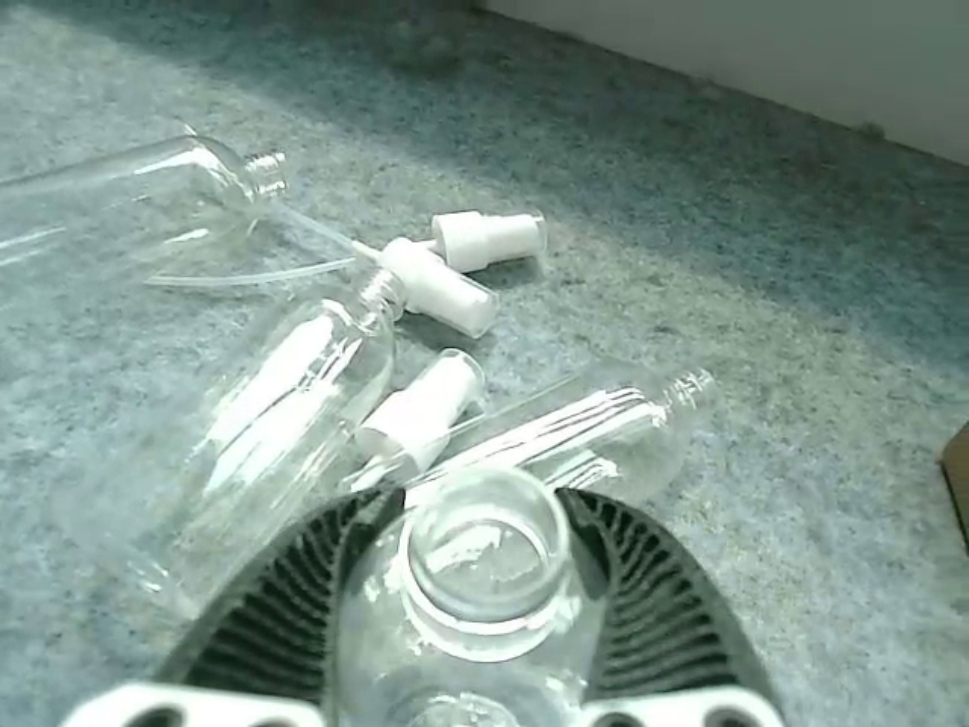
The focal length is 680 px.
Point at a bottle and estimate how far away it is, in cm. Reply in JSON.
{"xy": [214, 476], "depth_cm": 19.7}
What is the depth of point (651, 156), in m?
0.337
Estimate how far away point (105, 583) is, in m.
0.174
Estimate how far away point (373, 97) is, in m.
0.345
